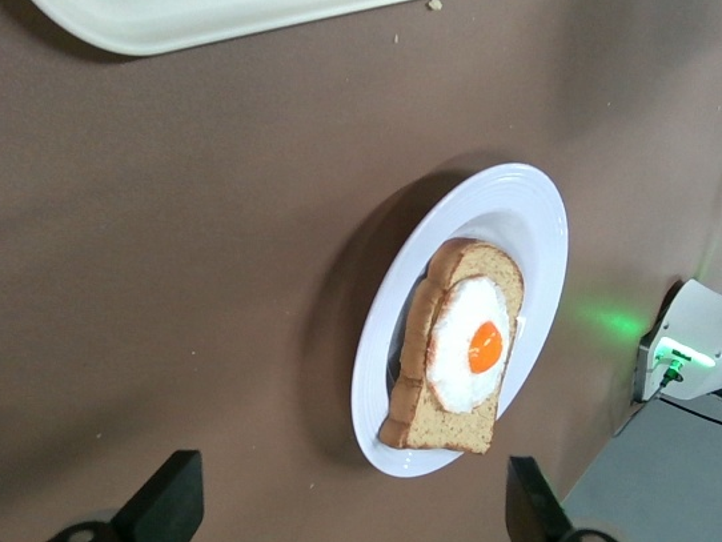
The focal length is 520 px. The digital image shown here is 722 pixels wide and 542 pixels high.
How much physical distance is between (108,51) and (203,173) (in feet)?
0.176

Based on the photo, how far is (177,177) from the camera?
209mm

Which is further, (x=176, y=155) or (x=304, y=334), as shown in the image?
(x=304, y=334)

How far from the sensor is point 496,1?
0.298m

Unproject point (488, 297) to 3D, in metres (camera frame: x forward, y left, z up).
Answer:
(0.330, -0.082, -0.017)

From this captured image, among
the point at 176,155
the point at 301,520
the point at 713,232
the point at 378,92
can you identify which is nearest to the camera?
the point at 176,155

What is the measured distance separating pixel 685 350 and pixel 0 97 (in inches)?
33.27

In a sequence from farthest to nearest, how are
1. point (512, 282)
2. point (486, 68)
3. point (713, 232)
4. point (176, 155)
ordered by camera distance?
point (713, 232) → point (512, 282) → point (486, 68) → point (176, 155)

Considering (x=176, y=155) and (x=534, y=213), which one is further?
(x=534, y=213)

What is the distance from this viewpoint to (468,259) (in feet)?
1.060

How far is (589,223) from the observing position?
48.2 cm

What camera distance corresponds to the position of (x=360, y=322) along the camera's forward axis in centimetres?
31.2

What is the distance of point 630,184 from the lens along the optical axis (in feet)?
1.703

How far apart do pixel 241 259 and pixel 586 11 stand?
305 millimetres

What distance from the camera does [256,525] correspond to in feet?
1.011

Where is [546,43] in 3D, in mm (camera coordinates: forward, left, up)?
(343, -125, 153)

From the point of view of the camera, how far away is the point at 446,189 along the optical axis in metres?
0.325

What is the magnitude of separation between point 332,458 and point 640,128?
41.9 cm

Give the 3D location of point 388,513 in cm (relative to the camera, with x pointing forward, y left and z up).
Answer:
(41.1, -2.2, -19.7)

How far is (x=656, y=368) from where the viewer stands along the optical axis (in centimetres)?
77.8

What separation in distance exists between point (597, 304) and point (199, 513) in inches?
20.71

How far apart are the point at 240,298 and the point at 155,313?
0.131ft
